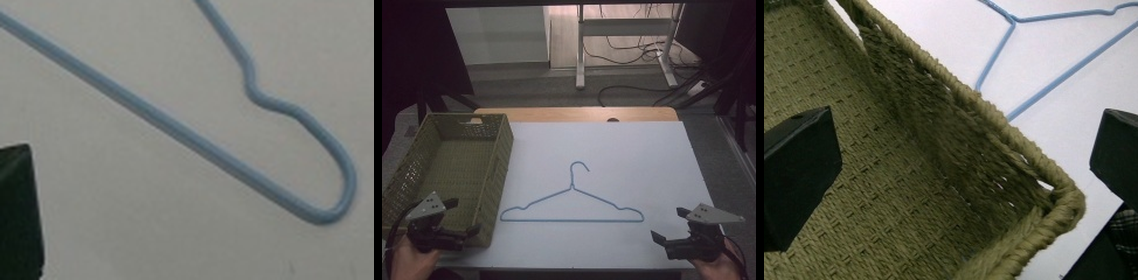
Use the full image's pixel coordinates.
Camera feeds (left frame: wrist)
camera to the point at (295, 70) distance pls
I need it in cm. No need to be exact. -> 25 cm.
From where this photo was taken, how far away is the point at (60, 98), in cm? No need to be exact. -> 27 cm.
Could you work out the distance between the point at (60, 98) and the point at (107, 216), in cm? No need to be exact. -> 7 cm.
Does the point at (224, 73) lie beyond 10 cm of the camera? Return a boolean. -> True
